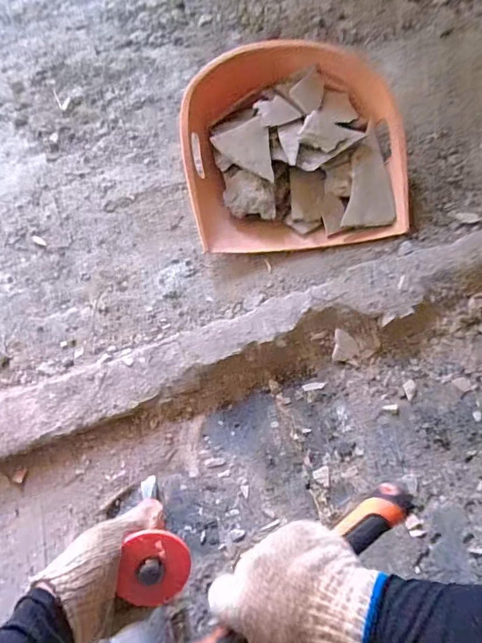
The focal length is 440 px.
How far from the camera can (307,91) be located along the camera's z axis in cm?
82.2

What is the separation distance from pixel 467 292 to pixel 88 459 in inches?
23.51

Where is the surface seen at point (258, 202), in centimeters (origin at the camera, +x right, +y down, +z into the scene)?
(3.0, -20.6, 76.7)

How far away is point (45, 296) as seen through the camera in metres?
0.769

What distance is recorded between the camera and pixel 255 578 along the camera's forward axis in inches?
12.98

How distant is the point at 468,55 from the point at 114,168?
850 mm

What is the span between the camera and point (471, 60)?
1.009m

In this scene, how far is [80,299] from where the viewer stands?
0.763 meters

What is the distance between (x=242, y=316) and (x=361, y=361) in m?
0.187

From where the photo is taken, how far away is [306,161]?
0.777 metres

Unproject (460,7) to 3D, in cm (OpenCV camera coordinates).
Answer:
(57.1, -81.7, 115.6)

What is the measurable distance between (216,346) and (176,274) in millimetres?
194

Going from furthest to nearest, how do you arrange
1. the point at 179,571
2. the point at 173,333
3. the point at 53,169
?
the point at 53,169 → the point at 173,333 → the point at 179,571

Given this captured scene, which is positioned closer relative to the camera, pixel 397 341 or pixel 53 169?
pixel 397 341

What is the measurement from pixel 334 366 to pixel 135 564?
1.198 feet

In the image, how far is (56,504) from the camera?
1.872 ft

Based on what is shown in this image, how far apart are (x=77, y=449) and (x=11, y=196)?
589 millimetres

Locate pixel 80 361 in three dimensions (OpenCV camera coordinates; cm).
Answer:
(-25.0, 6.2, 68.7)

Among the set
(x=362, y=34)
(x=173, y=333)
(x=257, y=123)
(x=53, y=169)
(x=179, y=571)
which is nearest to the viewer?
(x=179, y=571)

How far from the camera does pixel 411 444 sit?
1.908ft

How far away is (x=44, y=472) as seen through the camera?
0.591 meters

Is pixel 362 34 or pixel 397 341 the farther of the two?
pixel 362 34

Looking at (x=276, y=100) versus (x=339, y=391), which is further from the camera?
(x=276, y=100)
